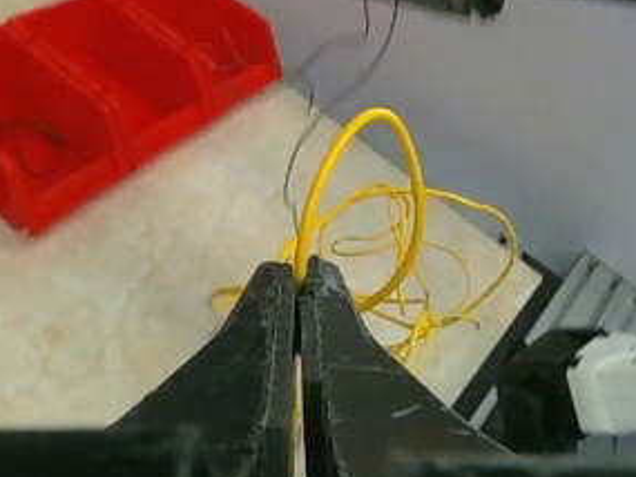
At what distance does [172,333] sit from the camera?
0.729 m

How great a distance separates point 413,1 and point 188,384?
1.658 feet

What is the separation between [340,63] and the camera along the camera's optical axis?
1032mm

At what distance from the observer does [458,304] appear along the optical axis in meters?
0.865

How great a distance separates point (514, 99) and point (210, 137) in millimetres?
325

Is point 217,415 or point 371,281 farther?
point 371,281

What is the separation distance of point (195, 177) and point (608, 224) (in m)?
0.443

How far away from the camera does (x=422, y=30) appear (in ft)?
3.111

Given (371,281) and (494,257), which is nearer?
(371,281)

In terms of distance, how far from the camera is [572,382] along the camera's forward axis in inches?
24.64

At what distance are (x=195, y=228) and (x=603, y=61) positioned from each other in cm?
42.9

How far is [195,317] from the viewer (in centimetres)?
74.7

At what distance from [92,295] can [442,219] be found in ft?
1.312

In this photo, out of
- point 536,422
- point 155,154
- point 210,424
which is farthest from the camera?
point 155,154

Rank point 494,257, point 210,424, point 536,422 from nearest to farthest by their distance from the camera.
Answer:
point 210,424
point 536,422
point 494,257

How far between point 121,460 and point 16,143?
812 mm

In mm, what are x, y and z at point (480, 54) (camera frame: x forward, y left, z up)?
(921, -173, 196)

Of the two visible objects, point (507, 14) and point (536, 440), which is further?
point (507, 14)

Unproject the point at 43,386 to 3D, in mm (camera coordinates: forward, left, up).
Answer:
(658, 206, -111)

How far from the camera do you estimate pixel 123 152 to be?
0.774 m

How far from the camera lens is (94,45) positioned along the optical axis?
2.924 feet

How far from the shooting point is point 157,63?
86.1 centimetres

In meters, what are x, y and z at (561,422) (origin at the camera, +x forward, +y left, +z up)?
(0.640, -0.174, -0.131)
